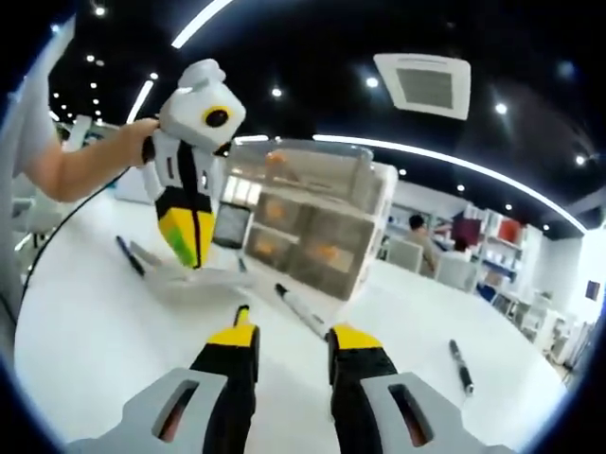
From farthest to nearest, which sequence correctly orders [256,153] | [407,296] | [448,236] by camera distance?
1. [448,236]
2. [407,296]
3. [256,153]

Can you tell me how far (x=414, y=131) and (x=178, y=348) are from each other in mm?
3462

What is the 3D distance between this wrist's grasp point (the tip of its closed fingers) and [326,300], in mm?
188

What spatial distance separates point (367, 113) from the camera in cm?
253.1

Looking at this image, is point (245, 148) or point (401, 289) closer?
point (245, 148)

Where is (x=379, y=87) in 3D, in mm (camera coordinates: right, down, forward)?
(1021, -1826, 1849)

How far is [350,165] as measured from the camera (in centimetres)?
19.3

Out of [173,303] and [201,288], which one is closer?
[173,303]

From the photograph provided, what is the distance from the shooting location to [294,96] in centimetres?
264.2

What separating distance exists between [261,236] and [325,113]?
3.32 meters

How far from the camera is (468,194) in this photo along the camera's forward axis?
11.350 feet

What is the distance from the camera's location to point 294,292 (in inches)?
11.92

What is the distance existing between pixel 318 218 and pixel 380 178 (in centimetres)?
12.0

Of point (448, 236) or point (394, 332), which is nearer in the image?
point (394, 332)

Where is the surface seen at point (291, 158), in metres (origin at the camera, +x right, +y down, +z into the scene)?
(-0.007, -0.091, 0.229)

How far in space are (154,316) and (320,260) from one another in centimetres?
25.5

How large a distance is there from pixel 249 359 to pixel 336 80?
113.28 inches

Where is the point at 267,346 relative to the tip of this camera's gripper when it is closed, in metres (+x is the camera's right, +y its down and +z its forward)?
(-0.038, 0.048, 0.034)

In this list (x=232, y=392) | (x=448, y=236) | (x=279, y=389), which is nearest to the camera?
(x=232, y=392)

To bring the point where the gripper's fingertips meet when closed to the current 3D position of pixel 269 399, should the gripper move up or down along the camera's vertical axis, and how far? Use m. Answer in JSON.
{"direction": "down", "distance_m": 0.058}

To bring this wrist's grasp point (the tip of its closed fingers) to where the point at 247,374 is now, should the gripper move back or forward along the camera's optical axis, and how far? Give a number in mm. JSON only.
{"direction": "back", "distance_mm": 64}

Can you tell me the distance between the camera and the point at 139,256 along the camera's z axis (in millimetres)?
231

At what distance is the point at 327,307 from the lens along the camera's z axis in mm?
279

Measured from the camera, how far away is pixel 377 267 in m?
0.74

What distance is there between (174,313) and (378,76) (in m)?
2.66

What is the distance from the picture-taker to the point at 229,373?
62 millimetres

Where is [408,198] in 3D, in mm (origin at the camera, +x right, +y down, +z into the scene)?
(2770, -896, 4391)
